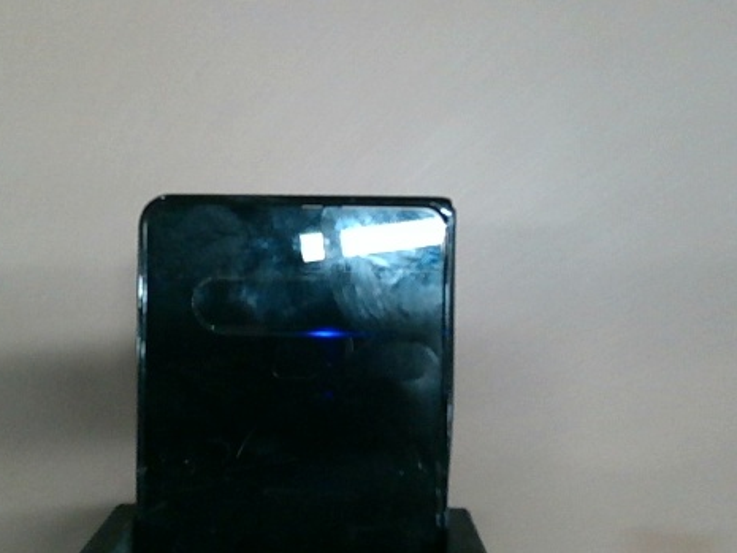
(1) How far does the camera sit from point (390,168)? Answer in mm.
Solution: around 201 mm
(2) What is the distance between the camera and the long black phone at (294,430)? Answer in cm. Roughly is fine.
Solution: around 13 cm
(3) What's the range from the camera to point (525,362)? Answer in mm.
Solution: around 203 mm
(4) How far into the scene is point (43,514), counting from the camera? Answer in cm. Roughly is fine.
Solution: around 19 cm
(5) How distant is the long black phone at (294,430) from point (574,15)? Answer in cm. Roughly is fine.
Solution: around 16 cm
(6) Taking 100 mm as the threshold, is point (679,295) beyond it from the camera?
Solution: yep
